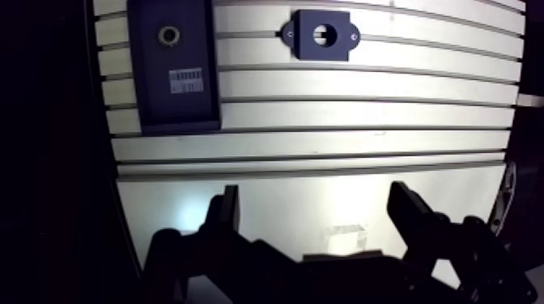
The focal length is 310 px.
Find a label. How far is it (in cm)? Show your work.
Position in the image: (185, 78)
Edges: (170, 82), (202, 79)
Span in the image = sqrt((202 - 170)^2 + (82 - 79)^2) = 32 px
Real span: about 4.9 cm
Depth = focal length * real span / span in the image = 310 * 4.9 / 32 = 47.5 cm
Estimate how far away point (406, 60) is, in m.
0.452
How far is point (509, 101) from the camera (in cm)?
48.2
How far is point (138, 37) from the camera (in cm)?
41.3
